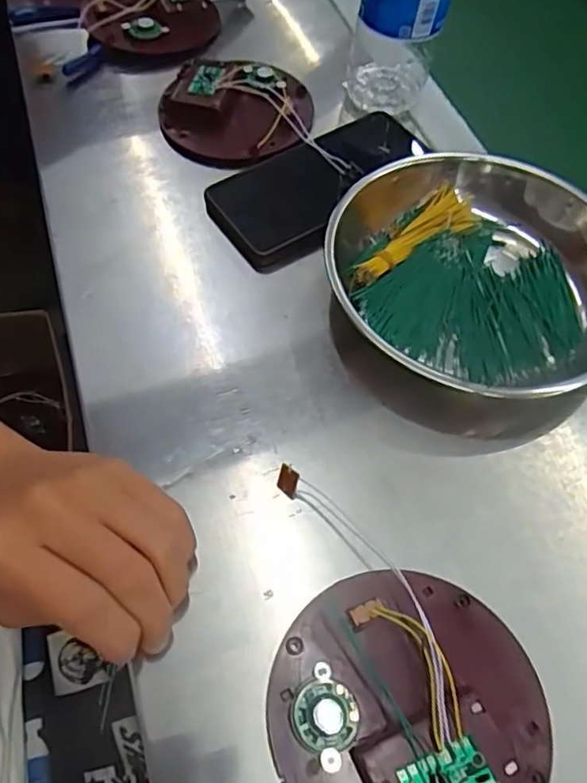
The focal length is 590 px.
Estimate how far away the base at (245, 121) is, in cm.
46.6
